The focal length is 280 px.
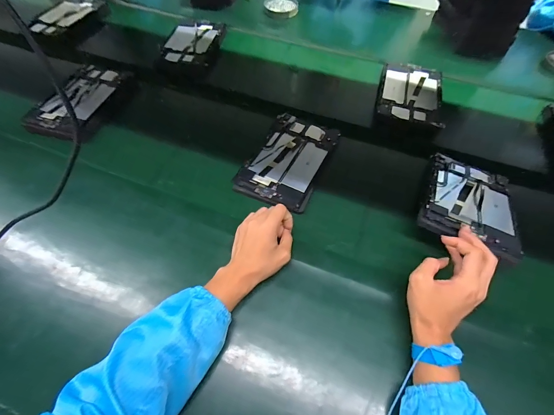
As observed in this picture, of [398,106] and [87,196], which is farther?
[398,106]

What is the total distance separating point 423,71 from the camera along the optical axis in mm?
767

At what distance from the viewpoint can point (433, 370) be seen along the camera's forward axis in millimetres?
357

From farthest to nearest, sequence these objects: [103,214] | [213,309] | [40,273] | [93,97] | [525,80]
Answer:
[525,80]
[93,97]
[103,214]
[40,273]
[213,309]

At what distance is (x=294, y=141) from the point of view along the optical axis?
0.63m

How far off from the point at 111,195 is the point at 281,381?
516 mm

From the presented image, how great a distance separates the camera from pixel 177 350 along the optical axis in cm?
35.4

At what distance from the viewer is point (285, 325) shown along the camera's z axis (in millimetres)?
442

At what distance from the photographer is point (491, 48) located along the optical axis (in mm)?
841

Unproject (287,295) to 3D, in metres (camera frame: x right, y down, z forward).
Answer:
(0.017, 0.143, 0.460)

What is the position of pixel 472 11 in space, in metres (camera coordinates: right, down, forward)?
(0.563, -0.564, 0.814)

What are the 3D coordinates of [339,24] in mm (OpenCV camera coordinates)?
(266, -773, 1192)

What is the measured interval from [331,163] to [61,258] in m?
0.53

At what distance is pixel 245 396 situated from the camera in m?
0.39

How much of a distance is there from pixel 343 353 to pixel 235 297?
0.587 ft

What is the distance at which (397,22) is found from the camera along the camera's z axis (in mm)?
1139

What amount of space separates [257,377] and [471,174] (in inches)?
22.10

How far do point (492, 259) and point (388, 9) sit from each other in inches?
45.14

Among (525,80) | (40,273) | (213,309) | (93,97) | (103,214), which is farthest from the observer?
(525,80)

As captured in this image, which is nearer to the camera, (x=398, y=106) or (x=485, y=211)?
(x=485, y=211)

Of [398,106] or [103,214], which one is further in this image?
[398,106]

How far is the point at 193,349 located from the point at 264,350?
4.25 inches

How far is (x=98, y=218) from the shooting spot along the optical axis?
0.60m
